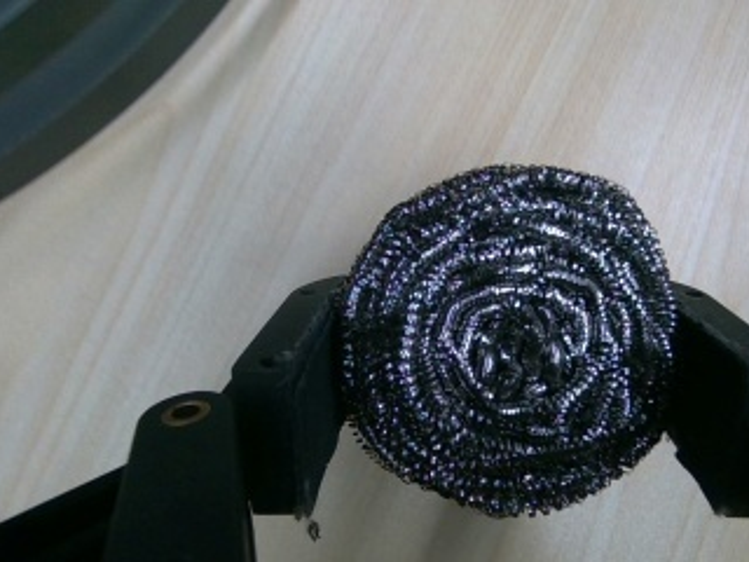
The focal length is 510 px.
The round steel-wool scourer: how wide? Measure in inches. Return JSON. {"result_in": 2.0}
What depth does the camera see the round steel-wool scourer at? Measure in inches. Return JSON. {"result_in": 3.0}
